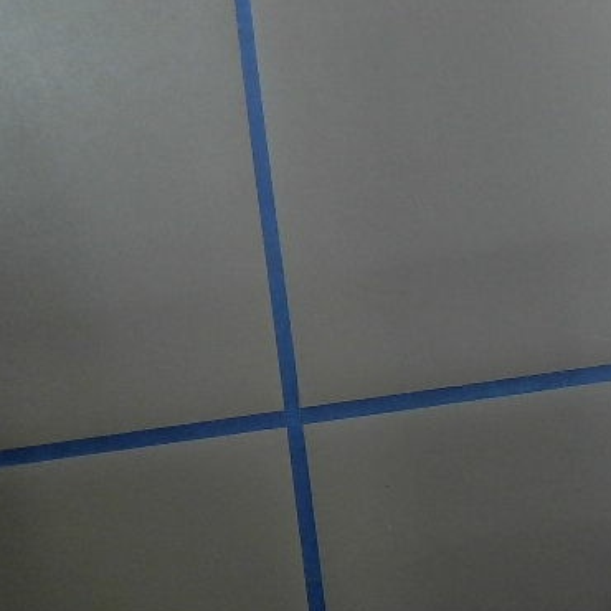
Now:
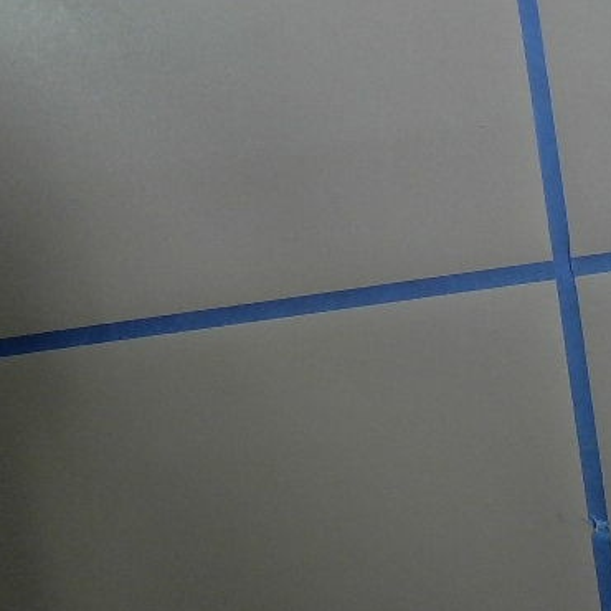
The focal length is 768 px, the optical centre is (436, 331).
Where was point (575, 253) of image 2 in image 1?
[303, 404]
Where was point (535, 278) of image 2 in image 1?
[269, 426]
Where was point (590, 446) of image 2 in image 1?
[315, 578]
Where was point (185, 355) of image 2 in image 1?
out of view
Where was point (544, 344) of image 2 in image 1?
[275, 485]
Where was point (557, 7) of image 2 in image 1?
[290, 194]
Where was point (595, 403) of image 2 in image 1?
[319, 538]
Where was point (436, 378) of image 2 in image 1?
[181, 516]
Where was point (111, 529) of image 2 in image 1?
out of view
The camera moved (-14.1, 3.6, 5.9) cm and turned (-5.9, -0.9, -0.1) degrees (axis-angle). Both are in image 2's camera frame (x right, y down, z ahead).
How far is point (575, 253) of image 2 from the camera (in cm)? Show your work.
Same point in image 1: (303, 404)
Lens distortion: small
Without the rotation = (303, 404) rotated by (5.9, 0.9, 0.1) degrees = (316, 324)
Disparity in x = 316 - 575 = -259 px
Pixels from centre = 316 - 436 = -120 px
Depth = (focal length × move right - pixels from centre × move ahead) / disparity = (768 × (-14.1) - (-120) × 5.9) / (-259) = (-10828.8 - (-708)) / (-259) = -10120.8 / (-259) = 39.1 cm
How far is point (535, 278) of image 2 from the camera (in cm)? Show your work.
Same point in image 1: (269, 426)
Lens distortion: small
Without the rotation = (269, 426) rotated by (5.9, 0.9, 0.1) degrees = (283, 346)
Disparity in x = 283 - 535 = -252 px
Pixels from centre = 283 - 436 = -153 px
Depth = (focal length × move right - pixels from centre × move ahead) / disparity = (768 × (-14.1) - (-153) × 5.9) / (-252) = (-10828.8 - (-902.7)) / (-252) = -9926.1 / (-252) = 39.4 cm
